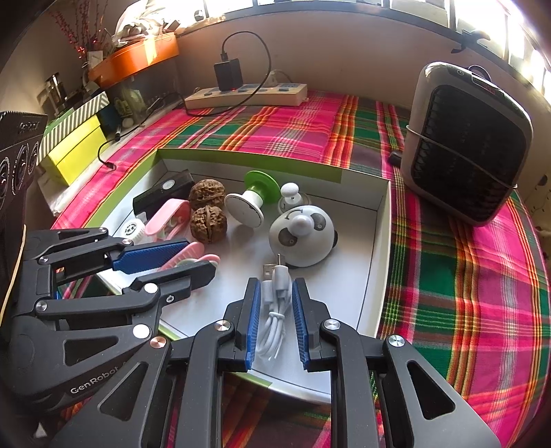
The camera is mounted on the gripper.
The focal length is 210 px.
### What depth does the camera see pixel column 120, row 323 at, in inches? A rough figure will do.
3 in

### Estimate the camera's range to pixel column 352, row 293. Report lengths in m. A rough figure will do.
0.12 m

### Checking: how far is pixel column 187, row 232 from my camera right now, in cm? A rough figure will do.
17 cm

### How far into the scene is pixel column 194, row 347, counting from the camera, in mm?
64 mm

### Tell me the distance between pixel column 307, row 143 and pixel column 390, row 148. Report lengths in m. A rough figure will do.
0.11 m

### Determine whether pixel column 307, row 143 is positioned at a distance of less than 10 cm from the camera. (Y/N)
N

